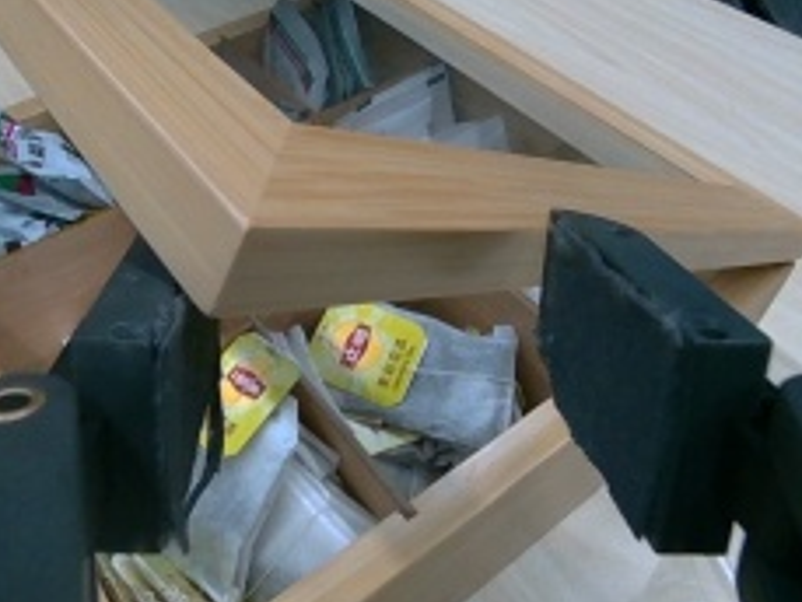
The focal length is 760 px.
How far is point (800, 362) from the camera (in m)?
0.298
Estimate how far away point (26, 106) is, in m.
0.300
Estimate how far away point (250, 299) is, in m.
0.079
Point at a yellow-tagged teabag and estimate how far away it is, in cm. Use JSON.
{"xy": [369, 344], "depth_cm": 23.0}
